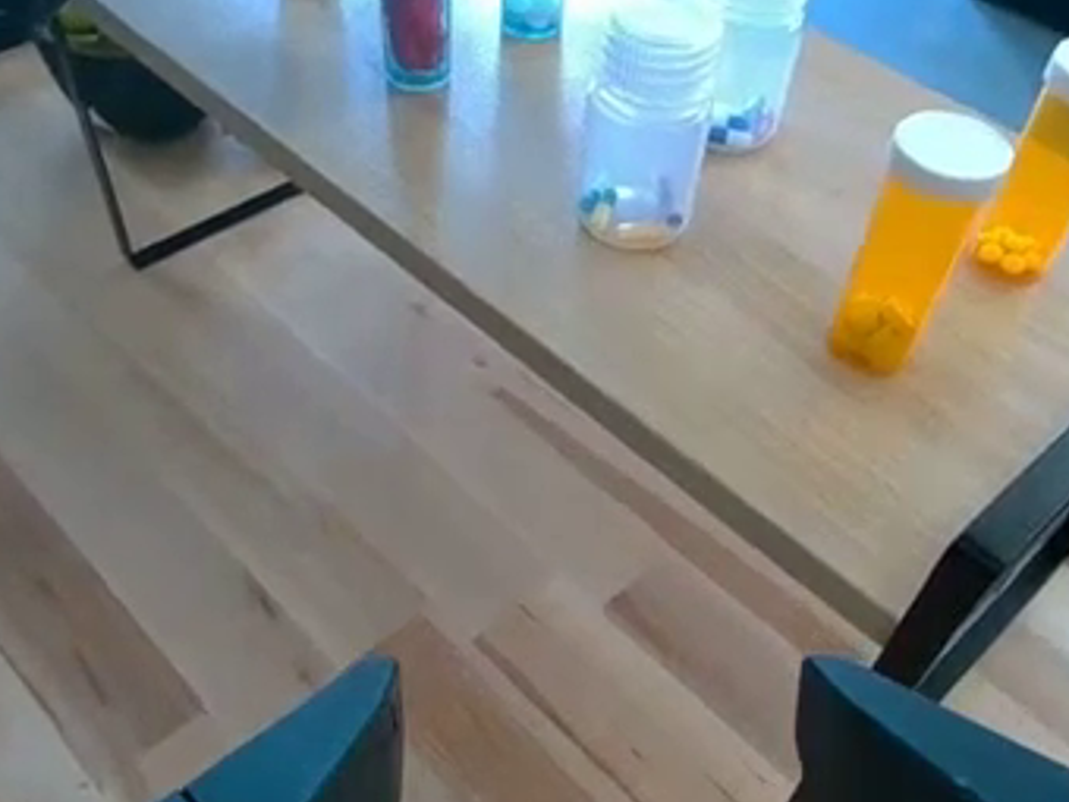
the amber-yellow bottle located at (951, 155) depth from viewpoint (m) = 0.225
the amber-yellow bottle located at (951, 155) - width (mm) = 22
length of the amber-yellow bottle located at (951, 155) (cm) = 6.4
